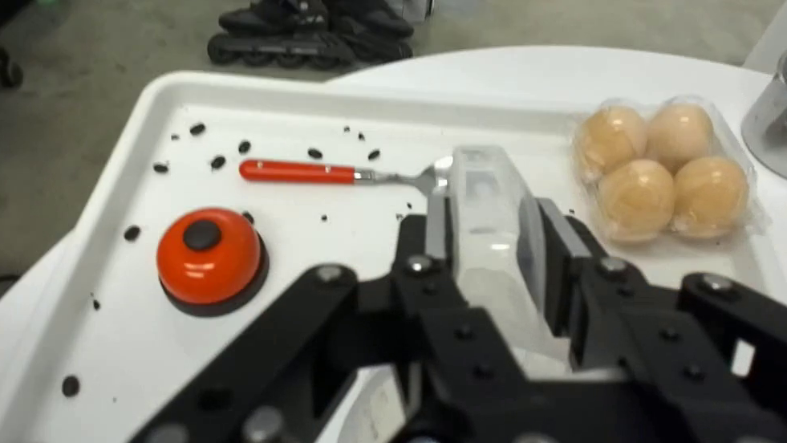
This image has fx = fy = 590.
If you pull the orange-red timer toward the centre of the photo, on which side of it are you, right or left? Right
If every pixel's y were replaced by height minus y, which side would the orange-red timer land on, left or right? Left
